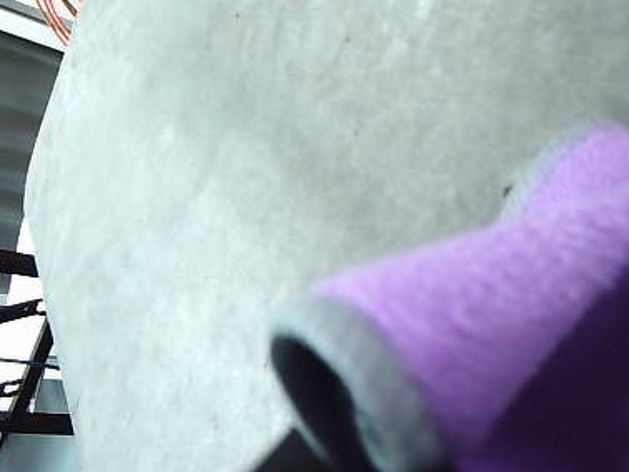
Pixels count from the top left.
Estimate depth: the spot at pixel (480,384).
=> 8.7 centimeters
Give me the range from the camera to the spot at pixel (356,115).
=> 25.7 centimeters
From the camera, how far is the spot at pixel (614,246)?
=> 10.8 centimeters
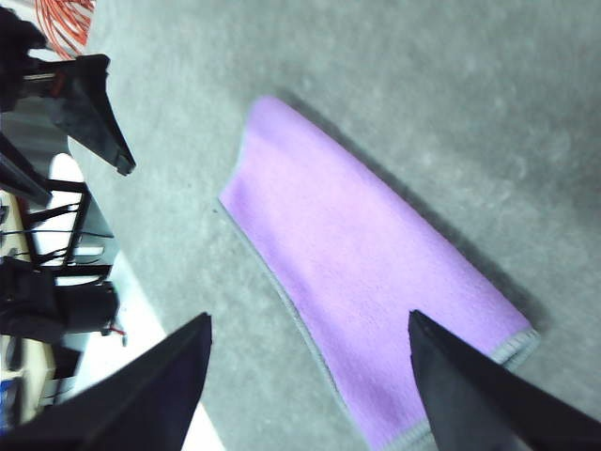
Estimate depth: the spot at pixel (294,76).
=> 33.3 centimeters
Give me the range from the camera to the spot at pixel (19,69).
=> 25.2 centimeters
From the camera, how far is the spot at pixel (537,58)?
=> 20.3 centimeters
